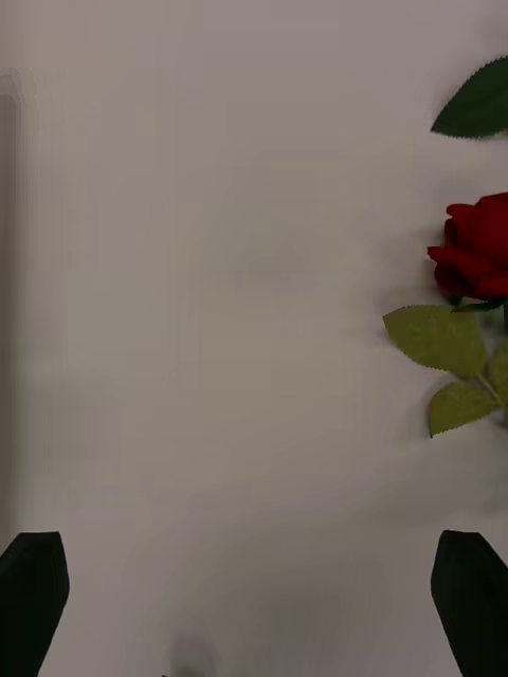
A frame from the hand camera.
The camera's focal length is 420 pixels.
The camera's distance to the spot at (417, 196) comes out to 288 mm.
Seen from the camera, the spot at (246, 232) lies at a depth of 273 mm.
The depth of the spot at (121, 506) is 259 mm.
In camera coordinates, the spot at (75, 571) has a depth of 255 mm.
From the spot at (121, 506) to the spot at (147, 408) it is 63 mm.
The spot at (178, 675) has a depth from the camera of 260 mm.
